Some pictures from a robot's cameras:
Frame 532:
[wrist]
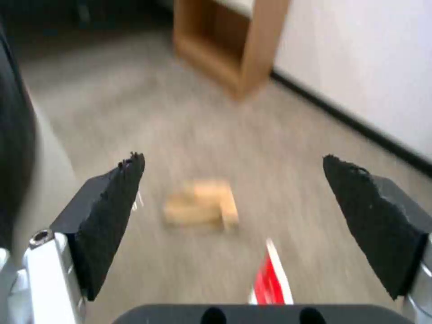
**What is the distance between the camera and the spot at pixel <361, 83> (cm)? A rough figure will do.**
93 centimetres

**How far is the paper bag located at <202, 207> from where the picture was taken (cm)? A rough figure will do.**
55 centimetres

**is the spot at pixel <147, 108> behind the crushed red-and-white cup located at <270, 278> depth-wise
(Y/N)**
Y

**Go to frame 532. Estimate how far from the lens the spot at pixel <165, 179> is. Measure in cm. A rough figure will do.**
64 centimetres

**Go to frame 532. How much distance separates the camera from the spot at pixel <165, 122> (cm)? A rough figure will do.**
79 centimetres

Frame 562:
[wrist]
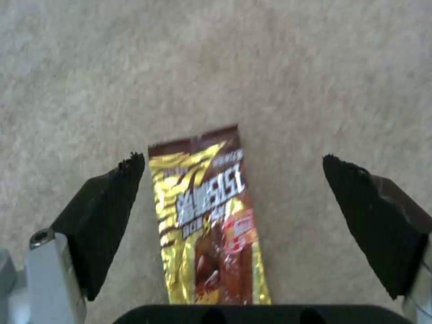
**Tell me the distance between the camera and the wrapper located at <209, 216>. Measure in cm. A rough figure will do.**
17 centimetres

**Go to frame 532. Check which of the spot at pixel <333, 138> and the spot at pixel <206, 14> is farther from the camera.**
the spot at pixel <206, 14>

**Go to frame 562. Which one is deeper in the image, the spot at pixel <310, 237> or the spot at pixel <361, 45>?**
the spot at pixel <361, 45>

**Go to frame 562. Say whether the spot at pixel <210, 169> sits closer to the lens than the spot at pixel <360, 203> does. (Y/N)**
N

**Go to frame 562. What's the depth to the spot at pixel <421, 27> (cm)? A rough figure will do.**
23 centimetres

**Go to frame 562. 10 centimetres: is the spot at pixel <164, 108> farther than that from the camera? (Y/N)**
Y

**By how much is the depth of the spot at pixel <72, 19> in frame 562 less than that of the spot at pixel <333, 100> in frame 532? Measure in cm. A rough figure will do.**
76 centimetres

